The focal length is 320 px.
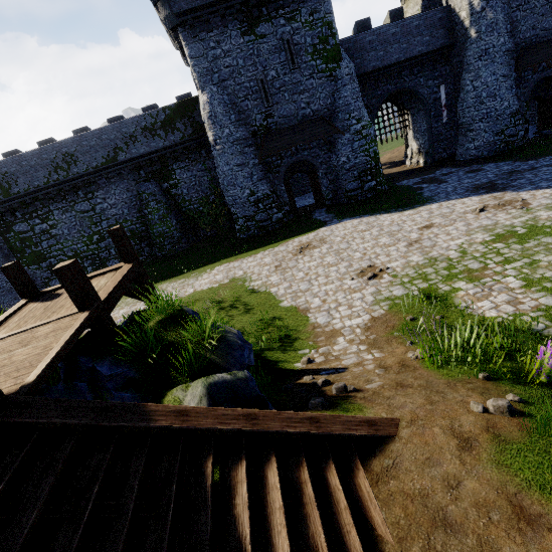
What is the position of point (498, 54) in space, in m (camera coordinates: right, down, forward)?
(15.65, -15.57, 22.11)

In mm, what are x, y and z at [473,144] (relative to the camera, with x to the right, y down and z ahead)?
(15637, -10455, 25062)

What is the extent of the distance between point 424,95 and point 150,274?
2591 cm

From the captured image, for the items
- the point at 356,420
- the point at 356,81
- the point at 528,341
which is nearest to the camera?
the point at 356,420

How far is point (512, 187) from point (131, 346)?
62.2ft

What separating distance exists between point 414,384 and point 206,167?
2371 cm

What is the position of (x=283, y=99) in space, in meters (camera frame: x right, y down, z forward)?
(0.51, -12.16, 21.84)

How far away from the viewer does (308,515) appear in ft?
11.6

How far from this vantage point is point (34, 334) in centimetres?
612

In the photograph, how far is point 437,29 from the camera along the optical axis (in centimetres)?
2402

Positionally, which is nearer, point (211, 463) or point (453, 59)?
point (211, 463)

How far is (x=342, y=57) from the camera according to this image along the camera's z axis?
21587 millimetres

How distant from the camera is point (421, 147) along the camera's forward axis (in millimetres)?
29165

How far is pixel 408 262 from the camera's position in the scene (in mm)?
12570

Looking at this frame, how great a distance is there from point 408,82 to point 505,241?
790 inches

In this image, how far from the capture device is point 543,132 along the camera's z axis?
84.6 ft

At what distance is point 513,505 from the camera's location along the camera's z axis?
3468 millimetres

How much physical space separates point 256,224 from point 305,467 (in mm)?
20579

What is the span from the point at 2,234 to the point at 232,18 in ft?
76.6

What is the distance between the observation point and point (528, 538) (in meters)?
3.18

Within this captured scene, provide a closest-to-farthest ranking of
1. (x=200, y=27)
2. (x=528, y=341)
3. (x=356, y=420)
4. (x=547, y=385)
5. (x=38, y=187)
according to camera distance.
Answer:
(x=356, y=420) → (x=547, y=385) → (x=528, y=341) → (x=200, y=27) → (x=38, y=187)

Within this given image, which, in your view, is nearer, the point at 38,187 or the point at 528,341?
the point at 528,341

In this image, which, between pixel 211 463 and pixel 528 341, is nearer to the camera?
pixel 211 463
